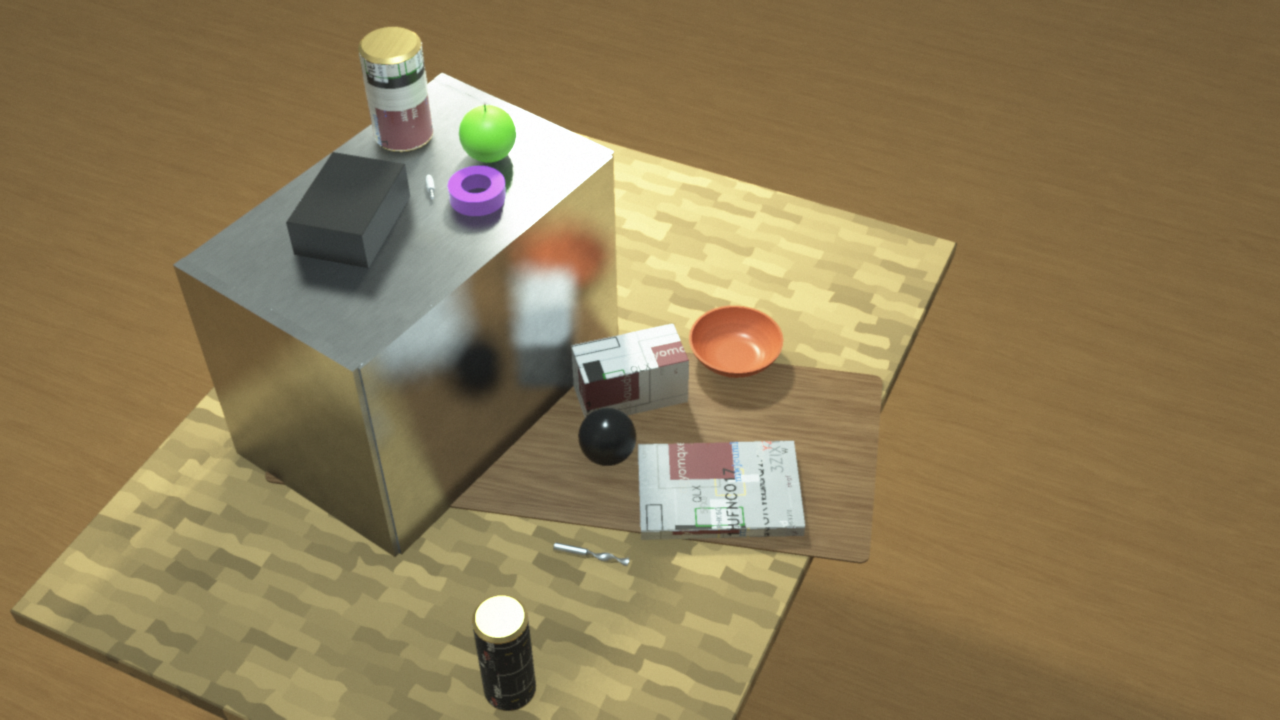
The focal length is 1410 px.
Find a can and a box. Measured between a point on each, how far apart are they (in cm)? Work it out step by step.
Can: pixel (504, 652), depth ≈ 132.3 cm
Box: pixel (631, 371), depth ≈ 162.0 cm
Offset in the image plane ≈ 28.7 cm
Depth offset = 162.0 - 132.3 = 29.7 cm
Total distance = √(offset in the image plane² + depth offset²) = √(28.7² + 29.7²) = 41.3 cm
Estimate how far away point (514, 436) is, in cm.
163.5
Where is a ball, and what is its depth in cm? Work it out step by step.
Position in the image: (607, 436)
Edges: (578, 437), (636, 437)
Size in pixels = 636 - 578 = 58 px
Physical size ≈ 6.5 cm
Distance = focal length · physical size / size in pixels = 1410 · 6.5 / 58 = 158.0 cm
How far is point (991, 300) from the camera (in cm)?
293.4
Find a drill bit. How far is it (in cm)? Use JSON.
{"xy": [588, 553], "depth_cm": 152.7}
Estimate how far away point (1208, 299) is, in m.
2.931
